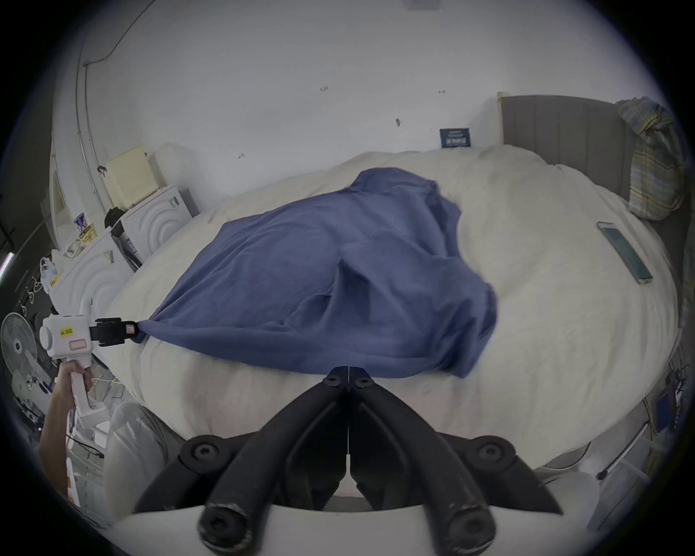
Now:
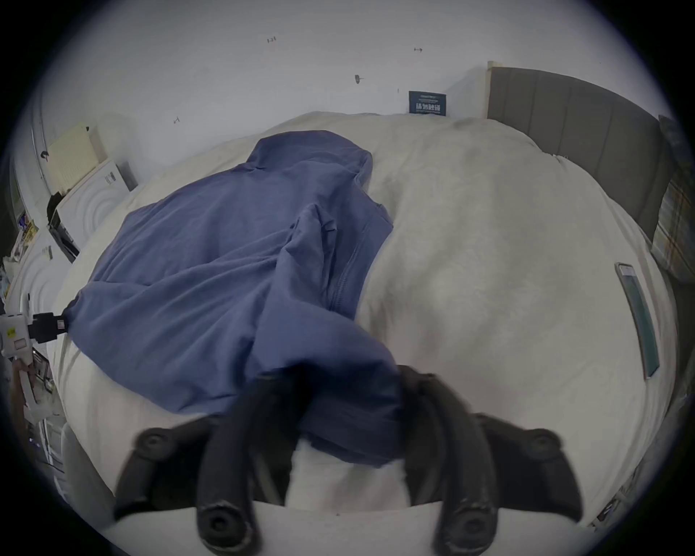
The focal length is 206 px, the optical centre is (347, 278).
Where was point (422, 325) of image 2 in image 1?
[485, 245]
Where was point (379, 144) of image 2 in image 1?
[435, 176]
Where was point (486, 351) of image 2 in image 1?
[514, 251]
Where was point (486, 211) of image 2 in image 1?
[505, 205]
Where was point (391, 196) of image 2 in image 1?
[455, 202]
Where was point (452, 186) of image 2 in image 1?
[485, 196]
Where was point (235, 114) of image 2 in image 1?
[297, 153]
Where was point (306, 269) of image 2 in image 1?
[432, 227]
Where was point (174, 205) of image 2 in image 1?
[294, 212]
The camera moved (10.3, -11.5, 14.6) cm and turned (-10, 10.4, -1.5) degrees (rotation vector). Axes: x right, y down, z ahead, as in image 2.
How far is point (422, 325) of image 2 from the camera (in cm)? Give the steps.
Same point in image 1: (485, 245)
Lens distortion: too large to triangulate
Depth: about 11.8 cm
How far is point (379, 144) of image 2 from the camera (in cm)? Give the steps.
Same point in image 1: (435, 176)
Lens distortion: too large to triangulate
Depth: about 31.0 cm
